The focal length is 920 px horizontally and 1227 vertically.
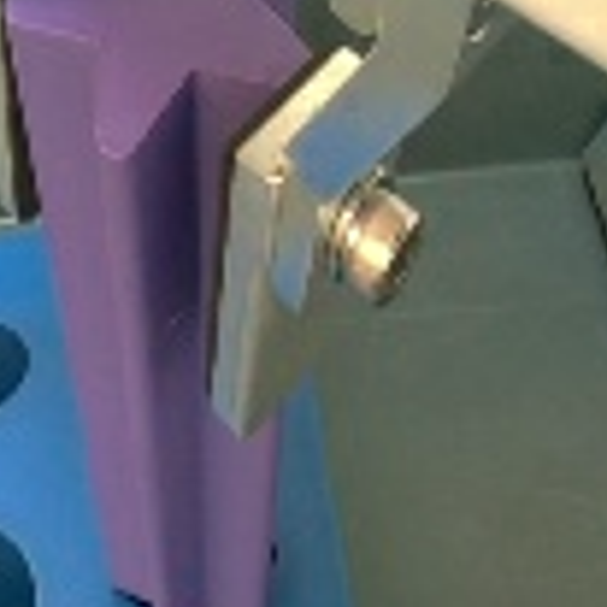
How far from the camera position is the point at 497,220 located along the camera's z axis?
395 millimetres

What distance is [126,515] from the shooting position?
0.188 m

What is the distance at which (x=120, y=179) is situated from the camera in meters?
0.119

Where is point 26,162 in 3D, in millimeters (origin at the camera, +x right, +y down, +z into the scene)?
(-43, -17, 141)

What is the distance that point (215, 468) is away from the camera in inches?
7.11

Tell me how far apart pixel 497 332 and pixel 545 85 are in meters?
0.079

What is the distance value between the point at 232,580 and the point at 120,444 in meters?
0.050

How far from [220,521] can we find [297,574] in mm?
68

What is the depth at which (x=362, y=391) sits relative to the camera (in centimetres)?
34.9

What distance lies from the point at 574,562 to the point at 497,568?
0.025 m

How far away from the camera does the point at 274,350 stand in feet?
0.426

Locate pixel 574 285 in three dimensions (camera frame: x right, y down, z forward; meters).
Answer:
(0.100, -0.004, 0.379)

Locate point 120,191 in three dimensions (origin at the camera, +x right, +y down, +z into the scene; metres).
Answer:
(-0.024, -0.011, 0.121)

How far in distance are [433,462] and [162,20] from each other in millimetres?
228

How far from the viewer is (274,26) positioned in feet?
0.429

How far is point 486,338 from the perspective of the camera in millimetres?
364

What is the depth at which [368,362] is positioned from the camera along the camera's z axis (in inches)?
14.01
